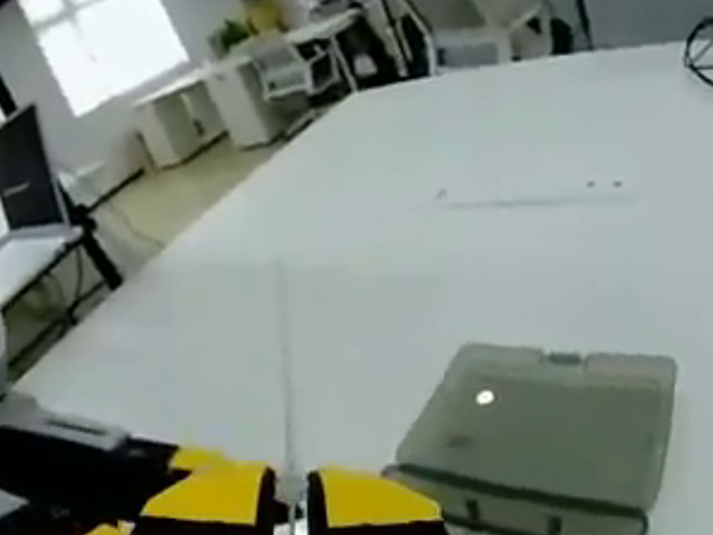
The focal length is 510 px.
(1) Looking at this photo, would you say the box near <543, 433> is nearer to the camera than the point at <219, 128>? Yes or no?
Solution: yes
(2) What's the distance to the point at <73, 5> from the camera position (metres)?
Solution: 4.127 m
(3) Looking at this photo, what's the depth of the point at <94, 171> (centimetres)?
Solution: 216.4 cm
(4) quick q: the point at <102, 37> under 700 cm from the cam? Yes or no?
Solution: yes
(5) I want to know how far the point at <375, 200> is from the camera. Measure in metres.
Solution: 0.724 m
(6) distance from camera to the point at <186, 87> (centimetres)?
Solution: 434.3 cm
